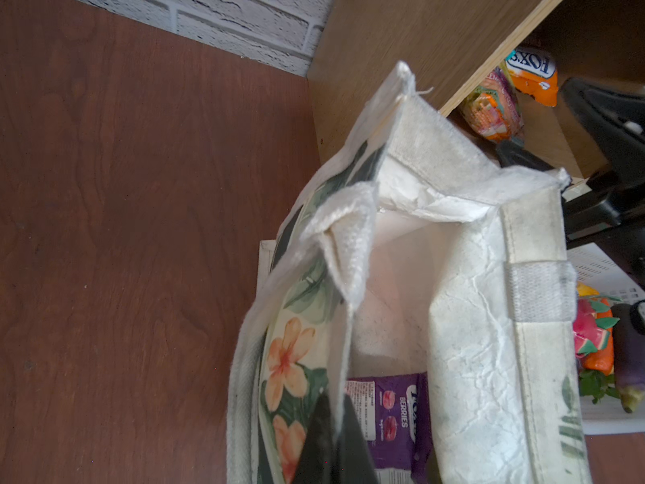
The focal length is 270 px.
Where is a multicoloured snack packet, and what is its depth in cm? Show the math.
Position in the image: (531, 64)
Endpoints: (524, 93), (548, 53)
Span in the image = √((548 - 524)² + (93 - 53)²) = 47 px
Physical span ≈ 6.4 cm
Distance = focal length · physical span / span in the image = 270 · 6.4 / 47 = 36.8 cm
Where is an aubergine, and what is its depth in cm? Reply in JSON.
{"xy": [630, 343], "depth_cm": 46.0}
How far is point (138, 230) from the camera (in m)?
0.28
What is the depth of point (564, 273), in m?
0.15
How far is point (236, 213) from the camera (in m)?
0.33
